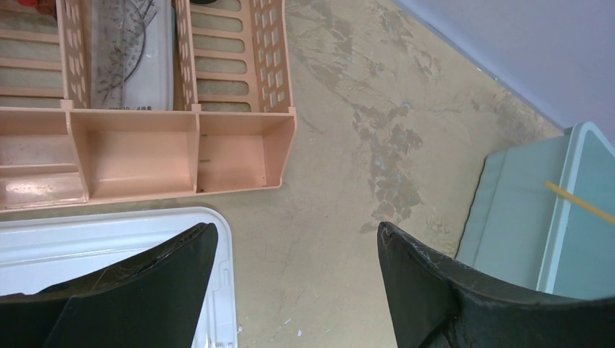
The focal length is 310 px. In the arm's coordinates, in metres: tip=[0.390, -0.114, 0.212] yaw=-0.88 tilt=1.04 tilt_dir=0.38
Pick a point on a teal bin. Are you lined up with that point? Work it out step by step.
Teal bin: pixel (537, 242)
Where the gripper would land if lowered straight down: (215, 222)
Offset right in the picture ≈ 0.363 m
Offset up in the picture ≈ -0.024 m
Picture right, in the arm's axes = (cos(yaw), sin(yaw)) = (cos(-0.88), sin(-0.88)) = (0.637, -0.771)
Picture up, in the arm's axes = (-sin(yaw), cos(yaw)) = (0.771, 0.637)
Move = offset right × picture right + offset up × picture up = 0.363 × (0.637, -0.771) + (-0.024) × (0.771, 0.637) = (0.213, -0.295) m
New position = tip + move = (0.390, -0.114) + (0.213, -0.295) = (0.603, -0.409) m
Length of the move = √(0.213² + (-0.295)²) = 0.364 m
Lined up (within 0.02 m)? 0.364 ≥ 0.02, so no
